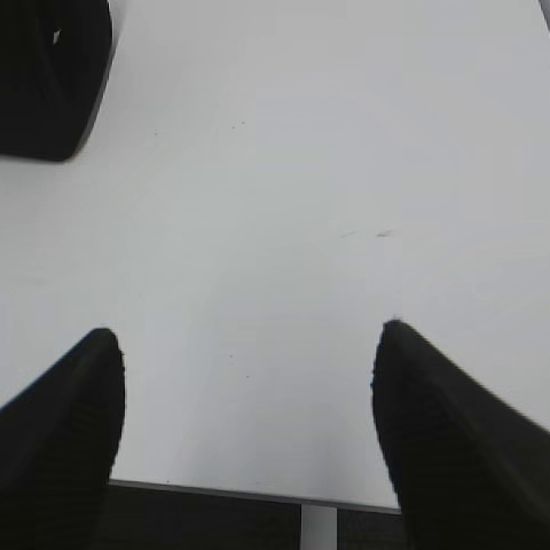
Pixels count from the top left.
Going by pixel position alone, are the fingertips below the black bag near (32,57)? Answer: Yes.
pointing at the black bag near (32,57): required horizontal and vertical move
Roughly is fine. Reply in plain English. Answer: 13 cm to the left and 4 cm up in the gripper's frame.
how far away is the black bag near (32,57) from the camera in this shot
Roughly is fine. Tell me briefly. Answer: It's roughly 35 cm from the lens.
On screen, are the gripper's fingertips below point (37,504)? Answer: No.
